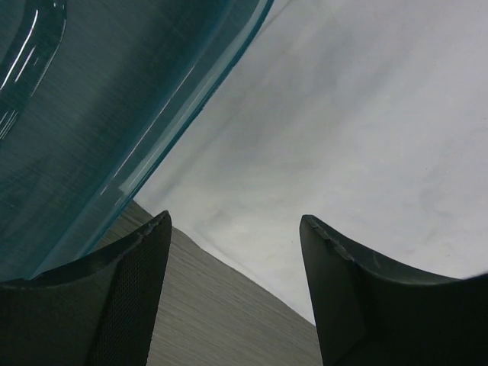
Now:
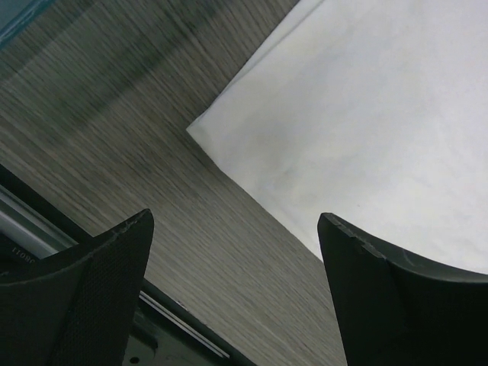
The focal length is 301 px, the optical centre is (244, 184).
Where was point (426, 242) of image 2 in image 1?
hidden
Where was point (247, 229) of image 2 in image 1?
[216, 331]
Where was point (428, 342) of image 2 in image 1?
on the gripper
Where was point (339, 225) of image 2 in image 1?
on the gripper
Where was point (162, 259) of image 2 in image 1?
[158, 355]
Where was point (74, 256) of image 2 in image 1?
on the gripper
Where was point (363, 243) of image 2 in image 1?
on the gripper
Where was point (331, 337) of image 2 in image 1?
out of view
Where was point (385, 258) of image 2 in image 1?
on the gripper
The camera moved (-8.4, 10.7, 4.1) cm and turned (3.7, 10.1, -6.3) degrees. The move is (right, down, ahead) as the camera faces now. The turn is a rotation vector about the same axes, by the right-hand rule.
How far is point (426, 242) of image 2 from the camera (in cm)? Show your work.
Same point in image 1: hidden, so can't triangulate
Estimated depth ≈ 22.9 cm
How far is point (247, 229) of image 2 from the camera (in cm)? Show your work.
Same point in image 1: (216, 331)
Lens distortion: small
Corrected for the turn = (216, 331) rotated by (-3.7, -10.1, 6.3) degrees = (140, 355)
Disparity in y = 355 - 229 = 126 px
Pixels from centre = 355 - 184 = 171 px
Depth = (focal length * move down - pixels from centre * move ahead) / disparity = (301 * 10.7 - 171 * 4.1) / 126 = (3220.7 - 701.1) / 126 = 2519.6 / 126 = 20.0 cm
